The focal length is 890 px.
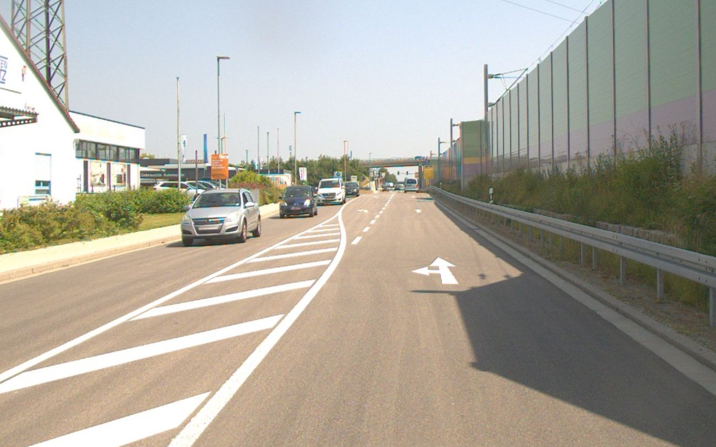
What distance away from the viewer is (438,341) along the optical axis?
870 cm

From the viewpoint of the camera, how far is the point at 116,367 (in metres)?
7.80

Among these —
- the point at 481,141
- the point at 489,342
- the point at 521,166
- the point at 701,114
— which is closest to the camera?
the point at 489,342

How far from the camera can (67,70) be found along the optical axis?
48254mm

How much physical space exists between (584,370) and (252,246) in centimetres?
1617

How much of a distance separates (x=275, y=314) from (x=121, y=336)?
1864 mm

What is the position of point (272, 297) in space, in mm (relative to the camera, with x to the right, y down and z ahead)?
(-1119, 935, 11930)

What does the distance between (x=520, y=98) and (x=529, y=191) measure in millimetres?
12565

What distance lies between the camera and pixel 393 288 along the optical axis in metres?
13.1

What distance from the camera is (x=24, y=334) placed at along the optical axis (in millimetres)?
10060

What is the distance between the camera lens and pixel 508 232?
2729 cm

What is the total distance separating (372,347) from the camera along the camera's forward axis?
332 inches

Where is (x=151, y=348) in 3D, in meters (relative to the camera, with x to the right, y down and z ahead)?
(-1.95, 1.12, 8.67)

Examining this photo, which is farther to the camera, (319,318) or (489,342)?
(319,318)

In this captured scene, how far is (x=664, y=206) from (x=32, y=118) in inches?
899

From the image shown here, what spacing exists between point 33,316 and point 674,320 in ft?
25.4

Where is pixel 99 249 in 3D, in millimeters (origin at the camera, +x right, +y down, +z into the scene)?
(-6350, 603, 22549)

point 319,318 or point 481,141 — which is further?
point 481,141

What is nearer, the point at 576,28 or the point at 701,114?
the point at 701,114

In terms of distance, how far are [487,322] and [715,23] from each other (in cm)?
1058

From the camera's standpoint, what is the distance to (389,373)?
7.28 m

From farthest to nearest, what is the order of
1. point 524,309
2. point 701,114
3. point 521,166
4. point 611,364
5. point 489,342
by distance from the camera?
point 521,166 > point 701,114 > point 524,309 > point 489,342 > point 611,364

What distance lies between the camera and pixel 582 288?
518 inches
